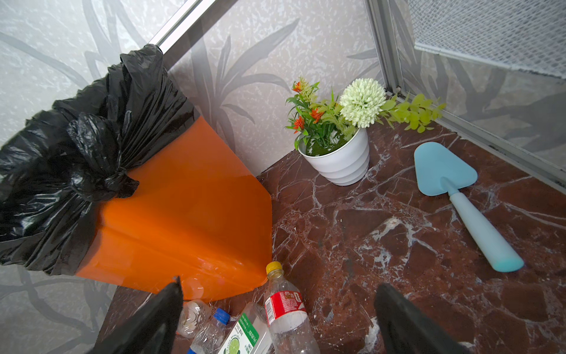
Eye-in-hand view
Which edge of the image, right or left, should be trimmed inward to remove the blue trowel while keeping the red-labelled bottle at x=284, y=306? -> right
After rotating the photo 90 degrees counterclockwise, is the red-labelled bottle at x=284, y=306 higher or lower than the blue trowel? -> lower
